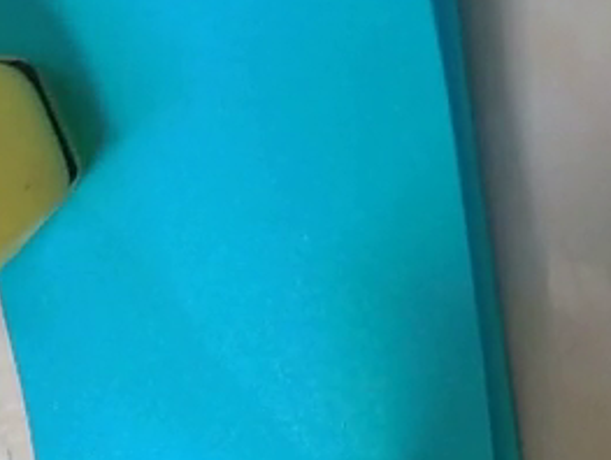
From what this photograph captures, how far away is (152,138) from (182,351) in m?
0.026

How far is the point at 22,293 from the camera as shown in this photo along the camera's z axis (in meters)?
0.136

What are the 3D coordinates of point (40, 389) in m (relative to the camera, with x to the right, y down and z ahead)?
(-0.040, 0.024, 0.142)

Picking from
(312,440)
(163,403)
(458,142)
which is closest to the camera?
(458,142)

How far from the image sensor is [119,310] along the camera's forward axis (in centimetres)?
11.8

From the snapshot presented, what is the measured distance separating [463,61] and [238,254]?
3.5 cm

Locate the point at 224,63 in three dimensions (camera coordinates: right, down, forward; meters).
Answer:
(-0.008, -0.016, 0.089)

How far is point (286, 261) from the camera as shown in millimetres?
91

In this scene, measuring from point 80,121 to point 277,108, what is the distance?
0.035 meters

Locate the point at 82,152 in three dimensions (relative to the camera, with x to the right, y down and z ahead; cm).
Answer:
(-2.6, -0.9, 11.2)

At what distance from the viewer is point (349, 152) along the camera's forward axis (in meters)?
0.081

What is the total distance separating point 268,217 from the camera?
91mm

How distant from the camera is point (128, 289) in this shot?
0.115 m

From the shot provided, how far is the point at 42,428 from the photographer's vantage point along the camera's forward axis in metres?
0.146

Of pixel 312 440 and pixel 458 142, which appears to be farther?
pixel 312 440

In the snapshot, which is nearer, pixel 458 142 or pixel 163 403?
pixel 458 142

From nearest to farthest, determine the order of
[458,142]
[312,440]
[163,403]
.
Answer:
1. [458,142]
2. [312,440]
3. [163,403]

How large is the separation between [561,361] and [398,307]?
16mm

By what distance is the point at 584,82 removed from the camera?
2.54 inches

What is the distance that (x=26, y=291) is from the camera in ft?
0.443

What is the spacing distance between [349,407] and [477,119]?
3.4 centimetres
